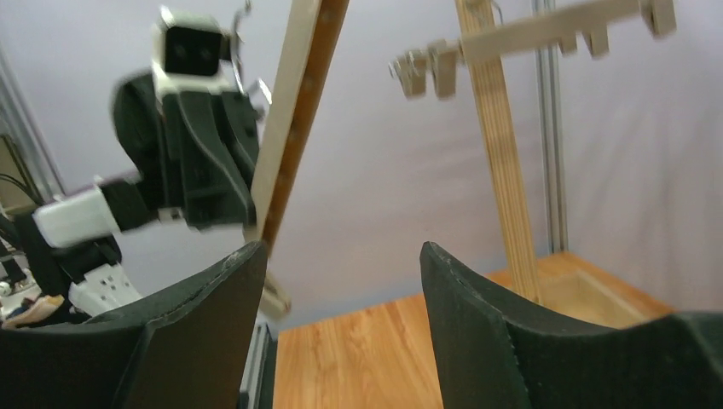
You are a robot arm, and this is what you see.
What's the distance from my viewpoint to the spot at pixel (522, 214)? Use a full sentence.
As far as I can tell, the spot at pixel (522, 214) is 62.0 centimetres from the camera.

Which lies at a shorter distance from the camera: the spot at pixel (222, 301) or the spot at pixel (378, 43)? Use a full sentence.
Of the spot at pixel (378, 43) and the spot at pixel (222, 301), the one nearer the lens is the spot at pixel (222, 301).

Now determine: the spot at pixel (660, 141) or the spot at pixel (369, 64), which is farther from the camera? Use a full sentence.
Of the two, the spot at pixel (660, 141) and the spot at pixel (369, 64), the farther is the spot at pixel (369, 64).

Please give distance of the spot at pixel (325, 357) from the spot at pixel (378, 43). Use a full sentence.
distance from the spot at pixel (325, 357) to the spot at pixel (378, 43) is roughly 62.5 centimetres

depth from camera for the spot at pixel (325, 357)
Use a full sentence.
The spot at pixel (325, 357) appears at a camera distance of 69.9 centimetres.

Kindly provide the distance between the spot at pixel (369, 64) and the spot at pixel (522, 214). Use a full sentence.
The distance from the spot at pixel (369, 64) to the spot at pixel (522, 214) is 41.0 centimetres.

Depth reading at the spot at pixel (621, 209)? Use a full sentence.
In this image, the depth of the spot at pixel (621, 209) is roughly 68.4 centimetres.

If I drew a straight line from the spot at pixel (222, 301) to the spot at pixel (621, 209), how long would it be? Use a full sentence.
Measured in 3D, the distance from the spot at pixel (222, 301) to the spot at pixel (621, 209) is 79.0 centimetres.

